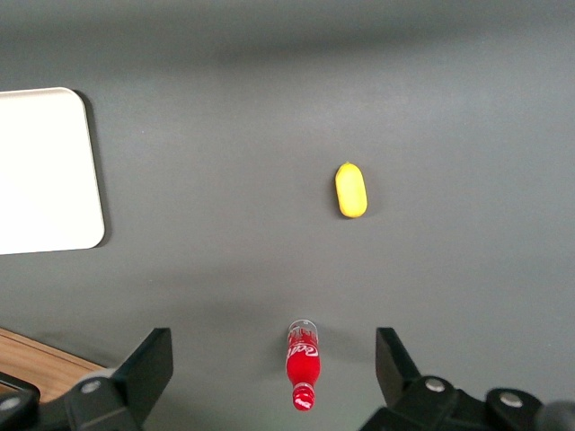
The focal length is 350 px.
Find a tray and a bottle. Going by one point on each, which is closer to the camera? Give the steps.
Tray: at (46, 171), depth ≈ 57.3 cm
Bottle: at (304, 365), depth ≈ 49.8 cm
Depths: 49.8 < 57.3
Answer: bottle
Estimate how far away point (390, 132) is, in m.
0.56
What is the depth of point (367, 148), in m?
0.57
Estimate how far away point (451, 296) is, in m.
0.61
